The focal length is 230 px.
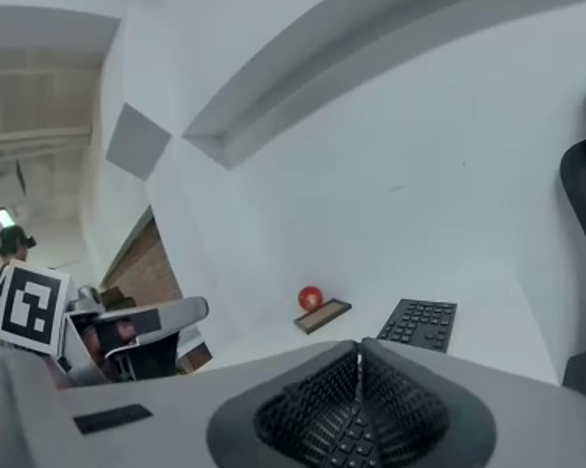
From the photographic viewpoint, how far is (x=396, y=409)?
0.073 metres

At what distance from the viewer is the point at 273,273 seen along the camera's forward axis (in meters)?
0.916

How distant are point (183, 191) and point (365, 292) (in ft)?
2.317

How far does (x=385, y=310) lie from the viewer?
0.563 metres

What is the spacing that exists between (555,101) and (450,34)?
0.295 metres

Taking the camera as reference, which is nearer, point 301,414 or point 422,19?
point 301,414

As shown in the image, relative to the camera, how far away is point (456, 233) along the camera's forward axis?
0.476 m

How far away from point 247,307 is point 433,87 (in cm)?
90.4

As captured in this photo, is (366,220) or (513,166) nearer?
(513,166)

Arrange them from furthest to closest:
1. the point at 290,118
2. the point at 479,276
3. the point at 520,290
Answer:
the point at 290,118 → the point at 479,276 → the point at 520,290

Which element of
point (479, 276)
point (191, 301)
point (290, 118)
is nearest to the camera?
point (191, 301)

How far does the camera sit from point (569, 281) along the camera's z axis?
31.0 cm

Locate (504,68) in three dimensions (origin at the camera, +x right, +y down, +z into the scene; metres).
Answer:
(0.445, -0.375, 0.310)

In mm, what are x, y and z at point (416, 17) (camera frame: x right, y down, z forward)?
(272, -547, 395)

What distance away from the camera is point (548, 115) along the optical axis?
27.6 cm

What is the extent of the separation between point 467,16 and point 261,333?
1.074 m

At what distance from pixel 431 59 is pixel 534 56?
247 mm

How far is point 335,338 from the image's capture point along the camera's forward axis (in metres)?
0.537

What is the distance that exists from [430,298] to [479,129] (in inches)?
17.59

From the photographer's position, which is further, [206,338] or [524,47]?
[206,338]

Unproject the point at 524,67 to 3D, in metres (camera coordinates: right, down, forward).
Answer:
(0.483, -0.376, 0.279)

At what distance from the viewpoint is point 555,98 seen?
0.253 meters

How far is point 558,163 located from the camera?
286 mm
